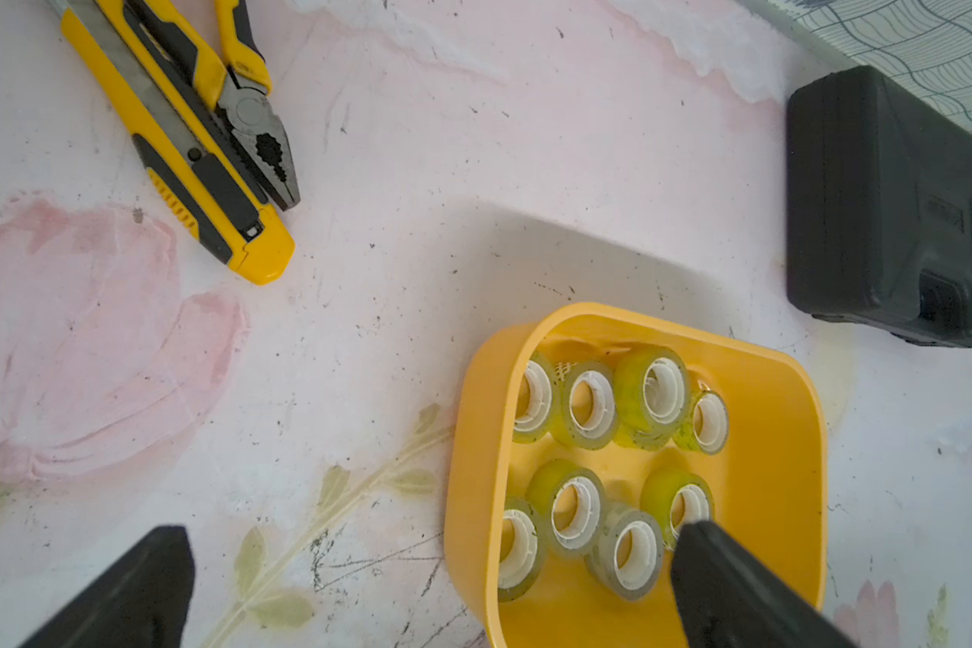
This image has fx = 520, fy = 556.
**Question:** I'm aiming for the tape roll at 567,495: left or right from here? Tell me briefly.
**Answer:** Should be right.

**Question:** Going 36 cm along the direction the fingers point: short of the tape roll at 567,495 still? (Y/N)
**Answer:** N

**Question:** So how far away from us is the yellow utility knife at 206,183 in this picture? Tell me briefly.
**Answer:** Roughly 22.0 cm from the viewpoint.

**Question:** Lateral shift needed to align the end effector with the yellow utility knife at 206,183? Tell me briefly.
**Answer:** Maybe 9.7 cm to the left.

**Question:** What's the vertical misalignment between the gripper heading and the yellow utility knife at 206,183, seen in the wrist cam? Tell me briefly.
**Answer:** A correction of 1.7 cm up.

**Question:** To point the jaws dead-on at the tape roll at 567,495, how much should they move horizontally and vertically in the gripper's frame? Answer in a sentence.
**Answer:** Move the gripper 8.0 cm to the right and 16.8 cm down.

